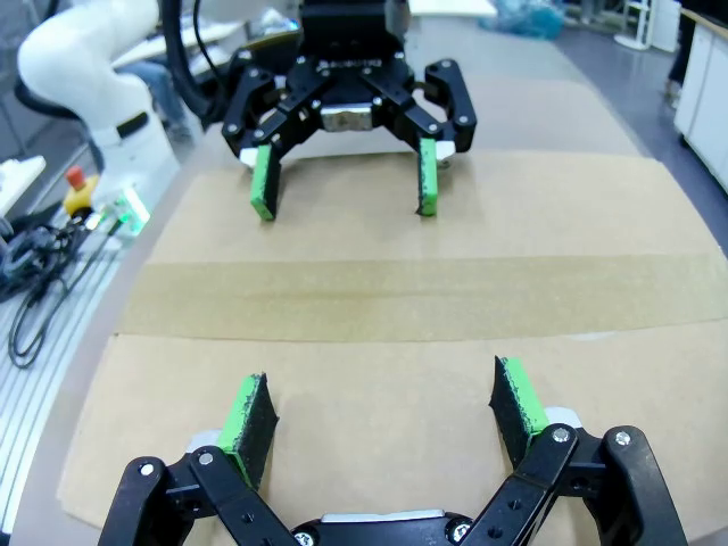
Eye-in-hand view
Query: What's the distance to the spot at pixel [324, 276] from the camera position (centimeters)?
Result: 19 cm
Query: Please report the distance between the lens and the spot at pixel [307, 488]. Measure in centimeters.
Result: 13 cm
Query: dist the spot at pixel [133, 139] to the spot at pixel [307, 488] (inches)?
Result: 23 in
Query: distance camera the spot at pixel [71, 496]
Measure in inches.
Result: 5 in
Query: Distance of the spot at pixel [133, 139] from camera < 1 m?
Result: yes
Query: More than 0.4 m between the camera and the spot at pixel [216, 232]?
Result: no
